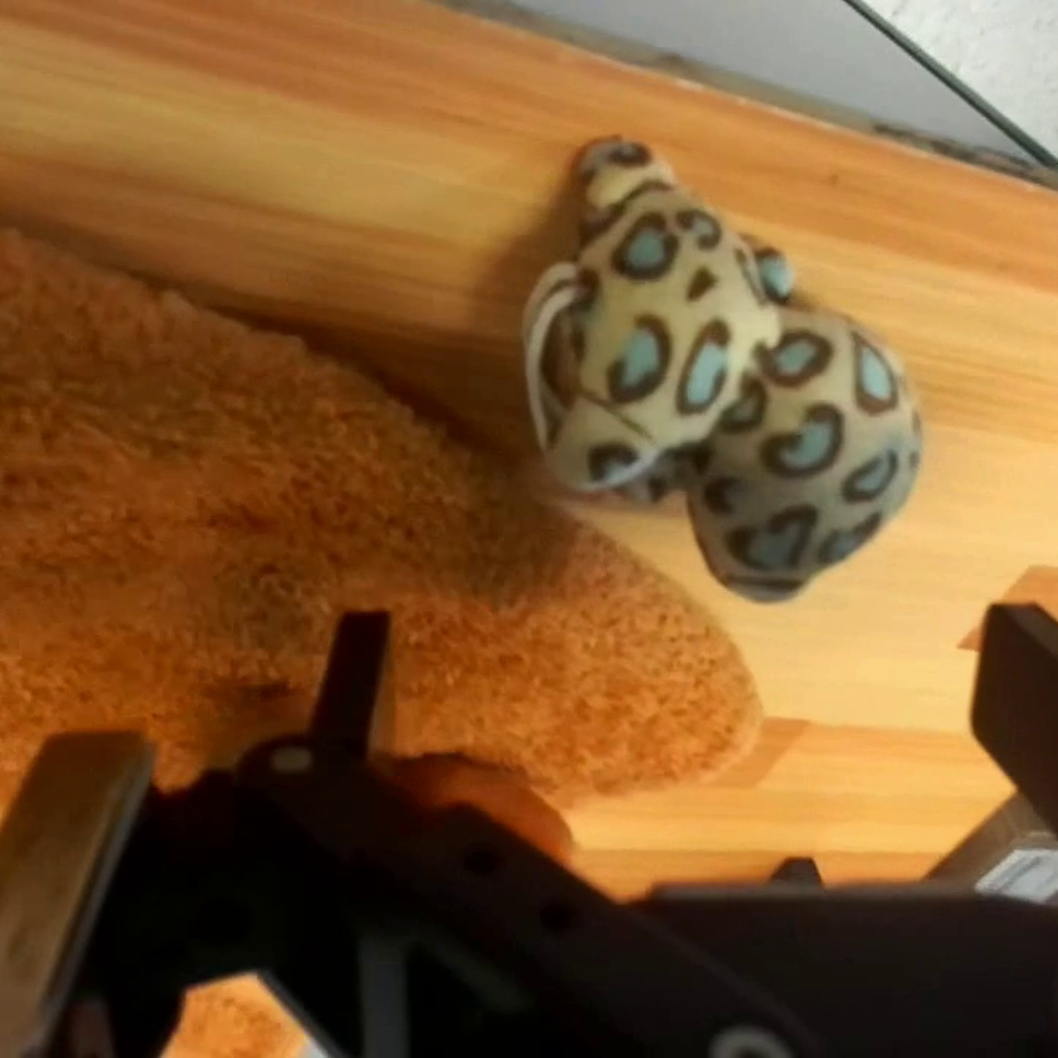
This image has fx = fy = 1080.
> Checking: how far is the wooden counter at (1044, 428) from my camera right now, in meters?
Close to 0.210 m.
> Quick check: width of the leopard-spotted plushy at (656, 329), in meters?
0.062 m
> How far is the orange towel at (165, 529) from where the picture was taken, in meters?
Depth: 0.164 m.
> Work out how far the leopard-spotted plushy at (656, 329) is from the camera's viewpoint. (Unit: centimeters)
The leopard-spotted plushy at (656, 329) sits about 14.1 cm away.
